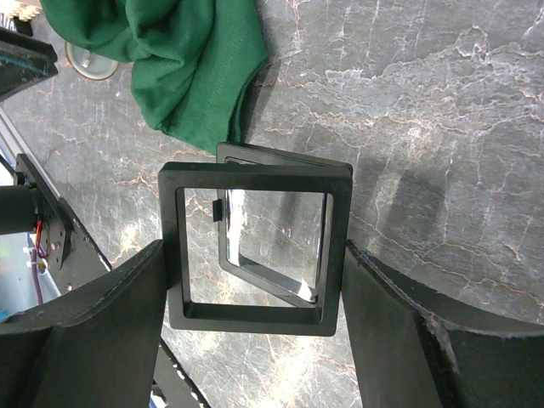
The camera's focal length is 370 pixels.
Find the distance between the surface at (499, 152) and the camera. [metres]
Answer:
0.140 m
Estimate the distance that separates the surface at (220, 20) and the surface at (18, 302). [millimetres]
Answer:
621 mm
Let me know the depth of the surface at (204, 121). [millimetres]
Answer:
229 mm
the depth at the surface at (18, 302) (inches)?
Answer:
23.7 in
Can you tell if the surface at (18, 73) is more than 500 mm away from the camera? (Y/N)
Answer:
N
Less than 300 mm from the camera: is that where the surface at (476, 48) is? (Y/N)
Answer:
Y
